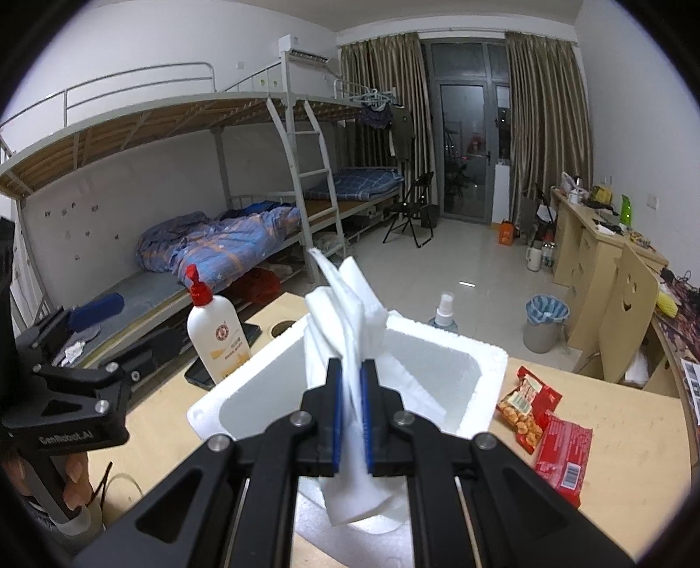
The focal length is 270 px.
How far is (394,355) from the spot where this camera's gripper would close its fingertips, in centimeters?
10.8

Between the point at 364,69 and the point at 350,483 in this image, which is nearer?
the point at 350,483

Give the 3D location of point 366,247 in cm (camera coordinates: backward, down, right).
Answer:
(-276.2, -52.2, 16.6)

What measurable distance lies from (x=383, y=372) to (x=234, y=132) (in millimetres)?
2827

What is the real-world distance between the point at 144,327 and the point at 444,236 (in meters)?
2.96

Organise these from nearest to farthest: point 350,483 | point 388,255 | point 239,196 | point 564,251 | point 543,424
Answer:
point 350,483 < point 543,424 < point 564,251 < point 239,196 < point 388,255

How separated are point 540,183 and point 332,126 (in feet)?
9.31

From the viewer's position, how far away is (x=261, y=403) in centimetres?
19.2

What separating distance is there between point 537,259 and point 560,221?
450mm

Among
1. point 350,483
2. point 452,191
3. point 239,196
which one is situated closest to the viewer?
point 350,483

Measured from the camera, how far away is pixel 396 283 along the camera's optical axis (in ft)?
6.87

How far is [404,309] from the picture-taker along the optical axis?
70.54 inches

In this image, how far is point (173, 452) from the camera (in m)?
0.26

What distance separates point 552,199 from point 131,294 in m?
3.87

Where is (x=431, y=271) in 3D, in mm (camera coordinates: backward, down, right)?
(-2217, -223, 693)

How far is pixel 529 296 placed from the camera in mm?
1764

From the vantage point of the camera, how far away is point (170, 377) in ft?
4.23

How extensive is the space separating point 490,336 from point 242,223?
1.61m

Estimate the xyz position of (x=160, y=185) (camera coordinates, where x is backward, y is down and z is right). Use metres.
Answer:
(-1.667, -0.935, -1.577)

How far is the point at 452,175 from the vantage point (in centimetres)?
315.3

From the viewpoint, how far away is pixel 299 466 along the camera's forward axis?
0.07 meters

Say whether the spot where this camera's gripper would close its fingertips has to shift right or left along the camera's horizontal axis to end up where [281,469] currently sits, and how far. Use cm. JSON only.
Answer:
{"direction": "left", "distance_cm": 1.8}

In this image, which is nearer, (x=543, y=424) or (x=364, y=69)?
(x=543, y=424)

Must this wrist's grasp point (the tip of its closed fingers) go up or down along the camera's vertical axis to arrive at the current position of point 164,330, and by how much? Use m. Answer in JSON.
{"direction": "up", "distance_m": 0.019}

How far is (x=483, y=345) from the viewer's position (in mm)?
188

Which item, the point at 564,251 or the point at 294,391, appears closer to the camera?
the point at 294,391

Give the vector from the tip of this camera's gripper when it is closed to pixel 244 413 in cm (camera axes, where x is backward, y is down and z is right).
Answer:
(-4.7, 5.0, -8.1)
